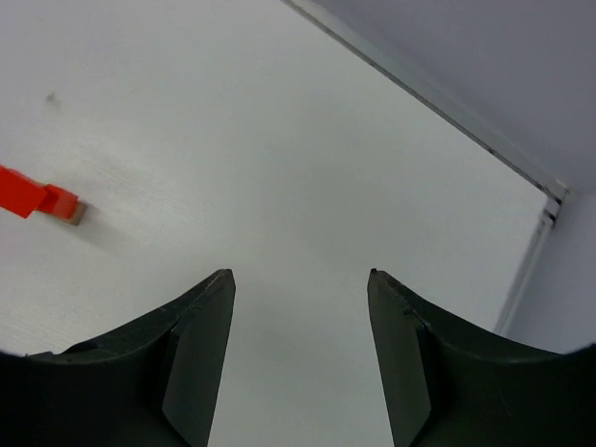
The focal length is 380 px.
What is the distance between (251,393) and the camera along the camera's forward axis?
0.432 meters

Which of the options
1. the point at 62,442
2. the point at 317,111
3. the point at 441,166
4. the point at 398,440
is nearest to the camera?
the point at 62,442

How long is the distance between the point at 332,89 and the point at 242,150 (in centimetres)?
14.6

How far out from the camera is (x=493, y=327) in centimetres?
52.4

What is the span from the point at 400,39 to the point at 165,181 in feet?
1.133

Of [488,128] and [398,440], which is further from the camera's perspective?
[488,128]

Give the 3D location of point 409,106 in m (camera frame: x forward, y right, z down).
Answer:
(0.517, 0.153, -0.160)

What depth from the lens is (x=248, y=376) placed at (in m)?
0.433

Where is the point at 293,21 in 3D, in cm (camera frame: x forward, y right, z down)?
(48.2, -0.6, -25.7)

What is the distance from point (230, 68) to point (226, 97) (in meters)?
0.037

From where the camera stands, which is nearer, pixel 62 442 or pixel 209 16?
pixel 62 442

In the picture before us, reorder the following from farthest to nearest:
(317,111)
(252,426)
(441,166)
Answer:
(441,166) → (317,111) → (252,426)

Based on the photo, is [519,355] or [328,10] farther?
[328,10]

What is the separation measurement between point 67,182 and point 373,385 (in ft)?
1.391

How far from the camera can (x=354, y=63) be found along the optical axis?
1.641 feet

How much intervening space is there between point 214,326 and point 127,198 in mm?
341

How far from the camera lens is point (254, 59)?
0.465 meters

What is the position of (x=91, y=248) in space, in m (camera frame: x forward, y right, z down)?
(0.401, -0.219, 0.026)

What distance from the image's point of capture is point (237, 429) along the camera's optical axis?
0.424 metres

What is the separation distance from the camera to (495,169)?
0.547 meters

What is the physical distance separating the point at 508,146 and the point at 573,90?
14.9 centimetres

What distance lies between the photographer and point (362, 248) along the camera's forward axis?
48.2cm

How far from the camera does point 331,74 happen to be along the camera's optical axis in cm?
49.1
